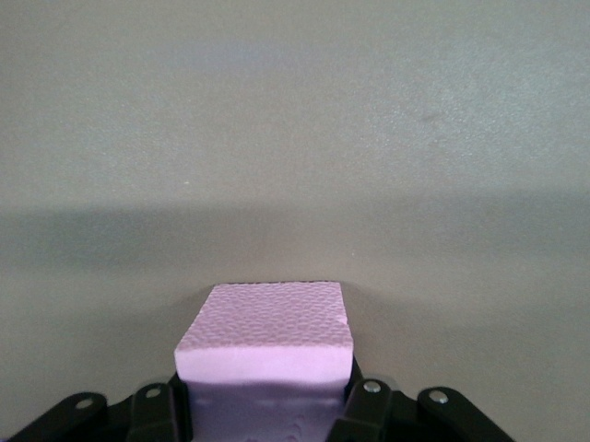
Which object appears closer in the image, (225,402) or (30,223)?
(225,402)

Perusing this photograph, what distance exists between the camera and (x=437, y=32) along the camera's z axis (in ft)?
0.520

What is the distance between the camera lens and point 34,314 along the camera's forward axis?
18.1 centimetres

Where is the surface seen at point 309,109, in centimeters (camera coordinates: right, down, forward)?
(0.6, -5.2, 16.4)

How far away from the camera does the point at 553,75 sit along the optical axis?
0.160 meters

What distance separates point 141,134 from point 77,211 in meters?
0.050

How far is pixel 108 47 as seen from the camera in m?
0.163

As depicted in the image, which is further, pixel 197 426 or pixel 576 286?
pixel 576 286

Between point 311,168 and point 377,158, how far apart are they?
31 millimetres

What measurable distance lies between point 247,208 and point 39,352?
0.134m

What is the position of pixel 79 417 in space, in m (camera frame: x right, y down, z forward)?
(-0.061, 0.055, 0.099)

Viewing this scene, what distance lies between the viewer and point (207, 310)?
0.139m

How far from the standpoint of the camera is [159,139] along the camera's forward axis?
0.168 meters

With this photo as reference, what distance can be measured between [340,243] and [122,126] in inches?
4.62

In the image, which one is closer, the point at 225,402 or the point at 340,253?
the point at 225,402

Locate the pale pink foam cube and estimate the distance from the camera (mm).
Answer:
[267,336], 118 mm

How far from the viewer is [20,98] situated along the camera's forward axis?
6.57 inches

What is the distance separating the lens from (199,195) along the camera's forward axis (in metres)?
0.170
